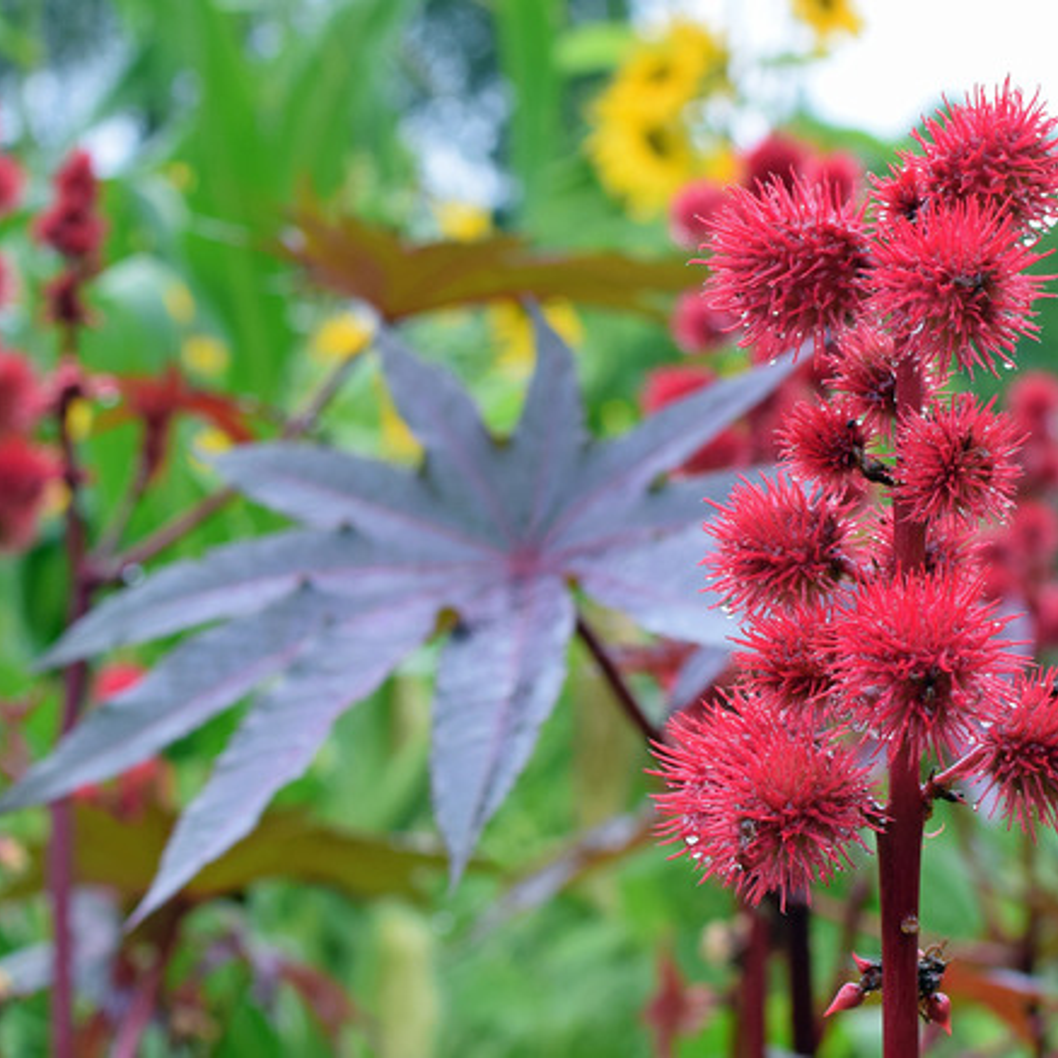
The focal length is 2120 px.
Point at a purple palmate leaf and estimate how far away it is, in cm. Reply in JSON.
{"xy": [399, 590], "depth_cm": 50.6}
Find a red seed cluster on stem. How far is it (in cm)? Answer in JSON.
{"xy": [882, 527], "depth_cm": 32.5}
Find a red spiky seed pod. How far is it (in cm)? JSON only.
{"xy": [762, 795], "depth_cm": 31.5}
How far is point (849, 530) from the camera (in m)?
0.329
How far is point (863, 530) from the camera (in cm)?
33.3
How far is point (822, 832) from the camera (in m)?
0.315
